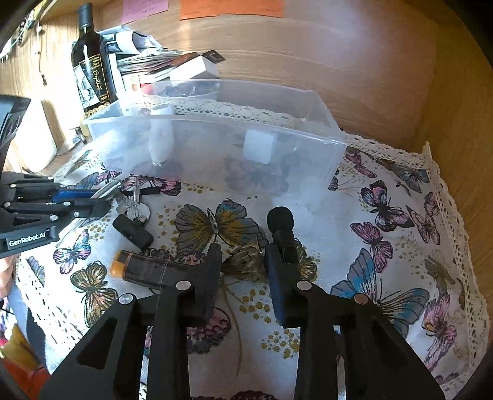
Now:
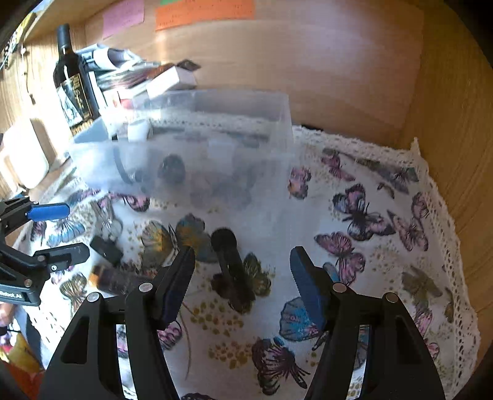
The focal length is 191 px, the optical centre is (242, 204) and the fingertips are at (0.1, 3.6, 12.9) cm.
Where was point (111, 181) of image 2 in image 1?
[134, 163]
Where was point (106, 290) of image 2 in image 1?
[135, 280]
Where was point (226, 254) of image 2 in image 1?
[284, 235]
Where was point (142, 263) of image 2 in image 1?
[177, 250]
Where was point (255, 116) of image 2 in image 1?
[280, 111]
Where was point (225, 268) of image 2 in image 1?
[278, 252]
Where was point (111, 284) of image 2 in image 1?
[142, 274]
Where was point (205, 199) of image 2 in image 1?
[242, 185]
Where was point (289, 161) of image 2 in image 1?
[335, 149]
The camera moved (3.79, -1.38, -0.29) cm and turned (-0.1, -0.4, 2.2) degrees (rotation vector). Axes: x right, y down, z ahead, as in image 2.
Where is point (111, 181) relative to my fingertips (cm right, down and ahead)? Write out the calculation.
In image 1: (134, 163)
Lens distortion: too large to triangulate
Depth ≈ 17.8 cm
Right of the camera ≈ -14.9 cm
Down from the camera ≈ -2.6 cm
From the fingertips = (right, down, depth) − fingertips = (-14.9, -2.6, 17.8) − (0.1, 3.6, 12.9) = (-15.0, -6.2, 4.9) cm
Would the fingertips close on that exact spot? no
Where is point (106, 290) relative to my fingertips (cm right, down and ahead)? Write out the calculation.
In image 1: (135, 280)
Lens distortion: too large to triangulate
Depth ≈ 11.0 cm
Right of the camera ≈ -10.7 cm
Down from the camera ≈ 6.8 cm
From the fingertips = (right, down, depth) − fingertips = (-10.7, 6.8, 11.0) − (0.1, 3.6, 12.9) = (-10.8, 3.2, -1.9) cm
Would the fingertips close on that exact spot? no
